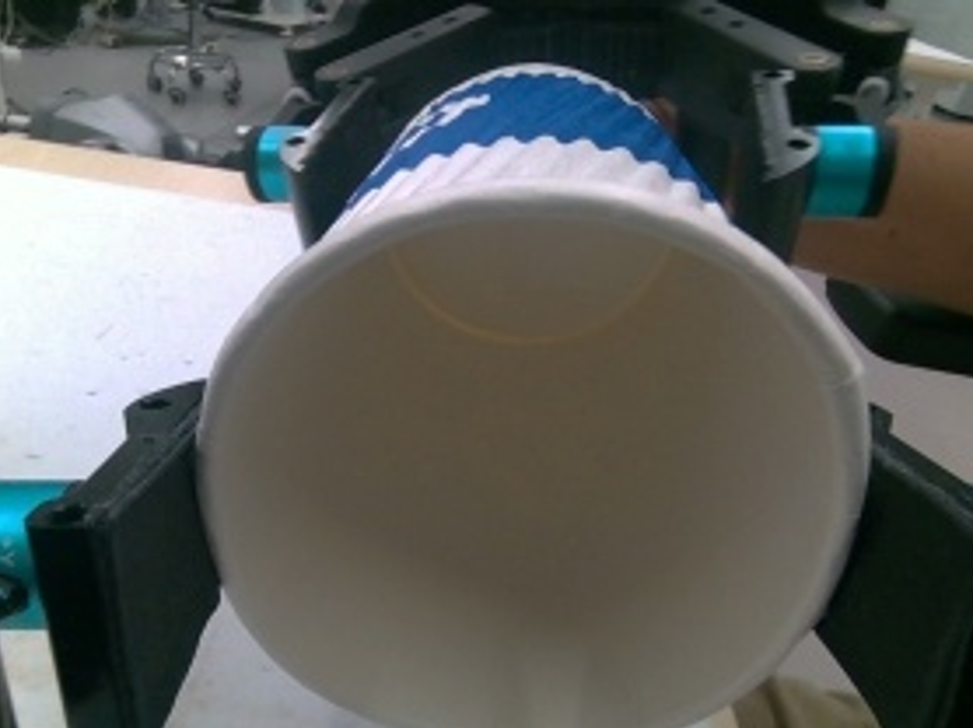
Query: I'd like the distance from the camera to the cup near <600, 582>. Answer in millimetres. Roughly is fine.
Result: approximately 94 mm
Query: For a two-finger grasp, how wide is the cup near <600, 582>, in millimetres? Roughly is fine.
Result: approximately 68 mm
